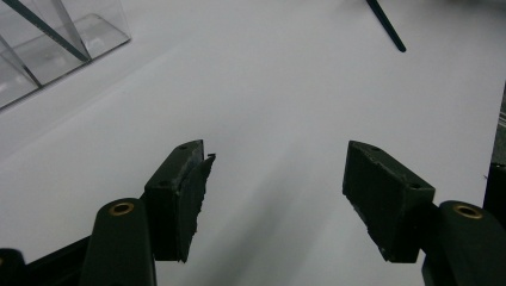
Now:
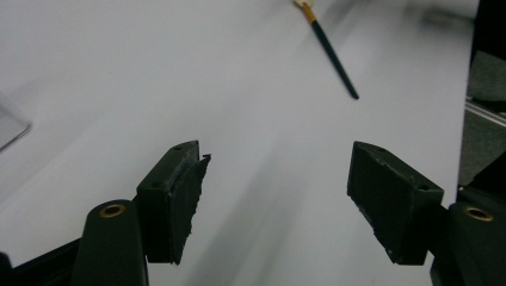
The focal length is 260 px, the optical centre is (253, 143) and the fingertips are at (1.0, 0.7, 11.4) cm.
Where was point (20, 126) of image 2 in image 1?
[123, 38]
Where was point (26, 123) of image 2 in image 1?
[128, 36]
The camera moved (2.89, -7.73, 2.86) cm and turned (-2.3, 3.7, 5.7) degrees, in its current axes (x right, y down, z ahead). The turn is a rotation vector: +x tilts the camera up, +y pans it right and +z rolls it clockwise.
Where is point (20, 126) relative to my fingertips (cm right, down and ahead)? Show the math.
Match in image 1: (123, 38)
Lens distortion: small
Without the rotation = (123, 38) rotated by (2.3, -3.7, -5.7) degrees = (88, 37)
Shift in y = 37 − 126 = -89 px
Pixels from centre = 37 − 143 = -106 px
Depth = (focal length × move down − pixels from centre × move ahead) / shift = (260 × (-7.73) − (-106) × 2.86) / (-89) = (-2009.8 − (-303.16)) / (-89) = -1706.64 / (-89) = 19.2 cm
Right of the camera ≈ -17.4 cm
Down from the camera ≈ -1.2 cm
From the fingertips = (right, down, depth) − fingertips = (-17.4, -1.2, 19.2) − (1.0, 0.7, 11.4) = (-18.4, -1.9, 7.8) cm
Would closing now pinch that exact spot? no
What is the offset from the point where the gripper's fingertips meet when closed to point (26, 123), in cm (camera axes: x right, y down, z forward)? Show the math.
Match in image 1: (128, 36)
Lens distortion: small
Without the rotation = (128, 36) rotated by (2.3, -3.7, -5.7) degrees = (93, 34)
Shift in y = 34 − 123 = -89 px
Pixels from centre = 34 − 143 = -109 px
Depth = (focal length × move down − pixels from centre × move ahead) / shift = (260 × (-7.73) − (-109) × 2.86) / (-89) = (-2009.8 − (-311.74)) / (-89) = -1698.06 / (-89) = 19.1 cm
Right of the camera = (x − centre x) × depth / focal length = (26 − 253) × 19.1 / 260 = -16.7 cm
Down from the camera = (y − centre y) × depth / focal length = (123 − 143) × 19.1 / 260 = -1.5 cm
From the fingertips = (right, down, depth) − fingertips = (-16.7, -1.5, 19.1) − (1.0, 0.7, 11.4) = (-17.7, -2.2, 7.7) cm
Would closing now pinch that exact spot? no
